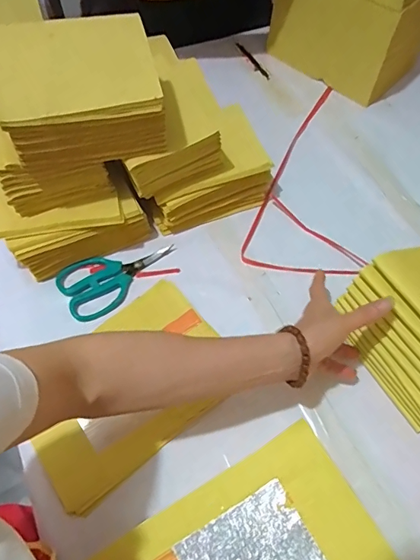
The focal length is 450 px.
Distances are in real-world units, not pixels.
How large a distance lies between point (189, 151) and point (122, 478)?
0.371 meters

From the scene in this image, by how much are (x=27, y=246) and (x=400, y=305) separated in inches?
16.79

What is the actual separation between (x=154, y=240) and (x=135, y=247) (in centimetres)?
2.7

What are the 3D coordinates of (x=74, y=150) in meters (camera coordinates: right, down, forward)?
(-0.146, -0.140, 0.486)

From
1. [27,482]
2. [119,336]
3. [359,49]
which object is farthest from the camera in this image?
[359,49]

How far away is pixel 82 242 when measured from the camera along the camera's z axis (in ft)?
1.855

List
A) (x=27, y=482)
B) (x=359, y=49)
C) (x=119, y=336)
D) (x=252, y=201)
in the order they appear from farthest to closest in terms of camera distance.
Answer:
1. (x=359, y=49)
2. (x=252, y=201)
3. (x=27, y=482)
4. (x=119, y=336)

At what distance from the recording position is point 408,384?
1.549 ft

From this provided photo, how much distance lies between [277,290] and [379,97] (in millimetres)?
447

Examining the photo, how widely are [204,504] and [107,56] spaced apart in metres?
0.469

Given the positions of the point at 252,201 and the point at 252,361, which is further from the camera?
the point at 252,201

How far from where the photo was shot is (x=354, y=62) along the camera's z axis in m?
0.757

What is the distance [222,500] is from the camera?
394 millimetres

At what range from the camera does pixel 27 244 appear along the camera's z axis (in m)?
0.538

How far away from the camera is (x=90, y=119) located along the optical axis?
18.00 inches

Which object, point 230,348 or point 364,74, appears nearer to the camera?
point 230,348

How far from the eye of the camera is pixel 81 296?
56.8 cm

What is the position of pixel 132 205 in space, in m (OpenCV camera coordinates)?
(-0.099, -0.095, 0.580)

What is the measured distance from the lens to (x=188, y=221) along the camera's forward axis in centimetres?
62.3

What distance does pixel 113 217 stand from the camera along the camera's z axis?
56.0 centimetres

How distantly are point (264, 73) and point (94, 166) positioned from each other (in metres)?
0.459

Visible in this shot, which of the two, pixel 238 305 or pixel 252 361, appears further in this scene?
pixel 238 305

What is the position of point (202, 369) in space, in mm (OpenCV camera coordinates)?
(-6, 77, 388)
